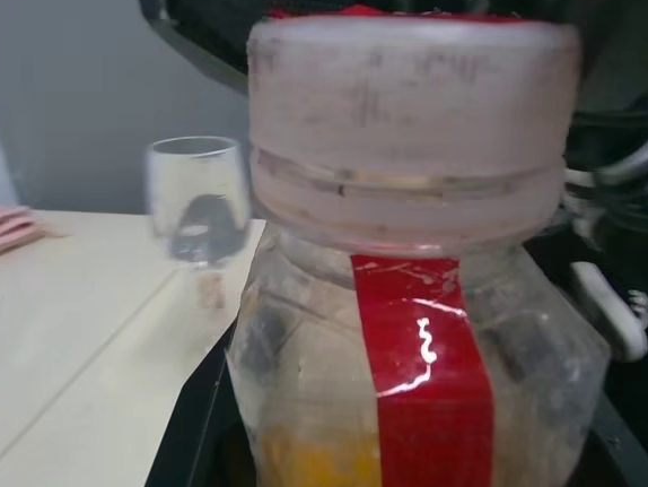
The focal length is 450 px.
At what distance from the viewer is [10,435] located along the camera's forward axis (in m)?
0.285

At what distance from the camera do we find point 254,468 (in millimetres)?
59

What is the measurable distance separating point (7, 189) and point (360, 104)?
0.835 metres

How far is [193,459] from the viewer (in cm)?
5.8

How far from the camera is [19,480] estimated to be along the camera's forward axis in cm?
25.6

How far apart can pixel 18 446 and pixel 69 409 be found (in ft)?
0.114

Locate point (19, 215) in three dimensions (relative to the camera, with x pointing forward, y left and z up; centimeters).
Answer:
(55.8, 37.9, 3.5)

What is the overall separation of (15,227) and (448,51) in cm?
63.6

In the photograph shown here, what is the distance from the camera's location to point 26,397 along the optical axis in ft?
1.039

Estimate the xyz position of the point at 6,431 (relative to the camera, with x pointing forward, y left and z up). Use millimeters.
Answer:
(289, 208, -123)

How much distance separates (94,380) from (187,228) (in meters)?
0.146

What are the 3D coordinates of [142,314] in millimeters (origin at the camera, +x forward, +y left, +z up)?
(408, 166, -65)

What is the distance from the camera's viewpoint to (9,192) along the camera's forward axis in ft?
2.343

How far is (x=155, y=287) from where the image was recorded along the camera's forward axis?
45.1 cm

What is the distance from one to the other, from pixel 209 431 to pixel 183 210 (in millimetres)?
239

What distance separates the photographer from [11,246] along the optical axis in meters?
0.545

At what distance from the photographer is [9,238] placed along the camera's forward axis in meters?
0.533

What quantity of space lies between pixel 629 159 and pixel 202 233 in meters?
0.253
